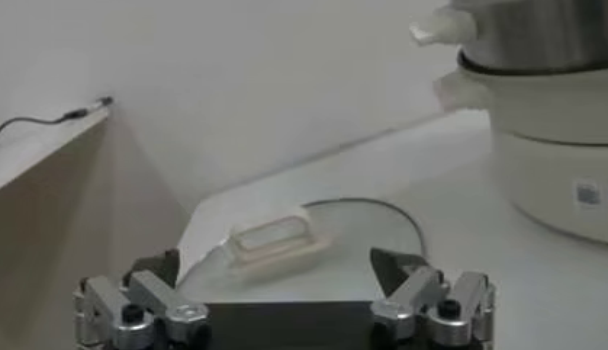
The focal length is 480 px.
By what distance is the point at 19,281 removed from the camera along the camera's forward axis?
34.90 inches

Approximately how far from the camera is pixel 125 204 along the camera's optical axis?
82.4 cm

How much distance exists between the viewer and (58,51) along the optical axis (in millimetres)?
725

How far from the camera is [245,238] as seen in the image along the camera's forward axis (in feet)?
1.714

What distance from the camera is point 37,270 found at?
87.7cm

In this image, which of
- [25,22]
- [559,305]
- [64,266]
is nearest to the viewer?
[559,305]

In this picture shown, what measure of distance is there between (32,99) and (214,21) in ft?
1.122

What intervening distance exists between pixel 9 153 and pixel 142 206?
256 millimetres

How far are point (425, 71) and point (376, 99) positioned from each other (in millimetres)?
83

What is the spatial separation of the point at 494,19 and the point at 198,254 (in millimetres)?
441

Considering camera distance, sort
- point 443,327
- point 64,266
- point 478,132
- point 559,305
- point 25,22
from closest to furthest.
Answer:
point 443,327 → point 559,305 → point 478,132 → point 25,22 → point 64,266

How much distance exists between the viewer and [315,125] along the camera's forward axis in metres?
0.771

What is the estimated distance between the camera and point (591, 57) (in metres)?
0.309

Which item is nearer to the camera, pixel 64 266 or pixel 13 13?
pixel 13 13

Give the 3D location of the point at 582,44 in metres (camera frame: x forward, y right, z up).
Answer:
(0.308, 0.170, 0.081)

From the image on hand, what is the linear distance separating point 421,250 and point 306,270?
0.376 ft

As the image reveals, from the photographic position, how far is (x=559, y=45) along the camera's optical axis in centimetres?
31.8

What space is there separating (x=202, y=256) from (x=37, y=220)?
1.412 ft

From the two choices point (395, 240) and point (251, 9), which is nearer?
point (395, 240)

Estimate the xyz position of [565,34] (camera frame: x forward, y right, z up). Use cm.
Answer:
(31.2, 16.3, 8.9)

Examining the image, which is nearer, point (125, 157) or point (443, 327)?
point (443, 327)

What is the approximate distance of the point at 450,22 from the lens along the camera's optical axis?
1.261 ft

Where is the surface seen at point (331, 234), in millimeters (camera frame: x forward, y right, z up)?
(547, 29, -66)
